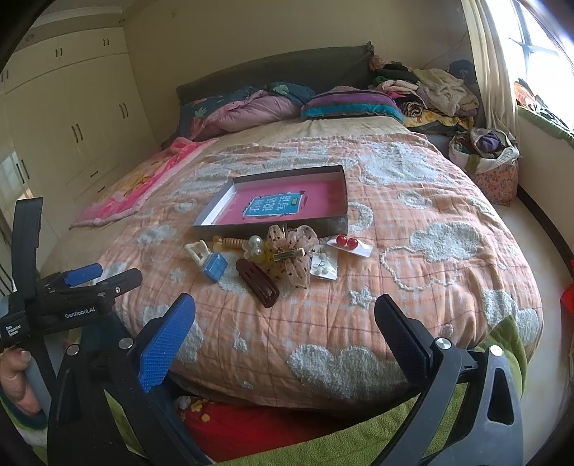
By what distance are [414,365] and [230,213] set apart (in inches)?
19.02

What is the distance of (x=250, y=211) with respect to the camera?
0.48 m

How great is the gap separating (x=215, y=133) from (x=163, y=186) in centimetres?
80.3

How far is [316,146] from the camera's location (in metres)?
0.79

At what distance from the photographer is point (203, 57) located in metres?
1.79

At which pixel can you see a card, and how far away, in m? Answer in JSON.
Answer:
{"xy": [346, 244], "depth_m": 0.329}

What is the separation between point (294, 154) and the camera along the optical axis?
29.35 inches

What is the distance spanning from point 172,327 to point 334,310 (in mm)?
223

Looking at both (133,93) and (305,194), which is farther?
(133,93)

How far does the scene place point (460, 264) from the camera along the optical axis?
0.27m

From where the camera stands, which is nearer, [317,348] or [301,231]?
[317,348]

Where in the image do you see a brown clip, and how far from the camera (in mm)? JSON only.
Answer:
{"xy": [257, 281], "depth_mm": 322}

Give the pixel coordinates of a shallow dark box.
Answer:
(342, 186)

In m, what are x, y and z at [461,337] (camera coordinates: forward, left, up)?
(0.190, -0.226, -0.131)

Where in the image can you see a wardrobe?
(72,118)

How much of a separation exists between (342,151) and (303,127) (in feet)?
1.69

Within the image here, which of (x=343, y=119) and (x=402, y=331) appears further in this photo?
(x=343, y=119)

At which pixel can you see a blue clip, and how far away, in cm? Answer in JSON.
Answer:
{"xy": [215, 267], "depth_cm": 34.4}

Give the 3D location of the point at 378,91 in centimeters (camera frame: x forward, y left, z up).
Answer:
(113.1, -61.1, 94.2)

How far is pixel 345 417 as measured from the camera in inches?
9.95

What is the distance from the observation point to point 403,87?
123.1 cm

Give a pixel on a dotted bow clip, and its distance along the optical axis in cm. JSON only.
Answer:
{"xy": [292, 251], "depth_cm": 30.5}

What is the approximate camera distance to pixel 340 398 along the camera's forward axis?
0.22 m
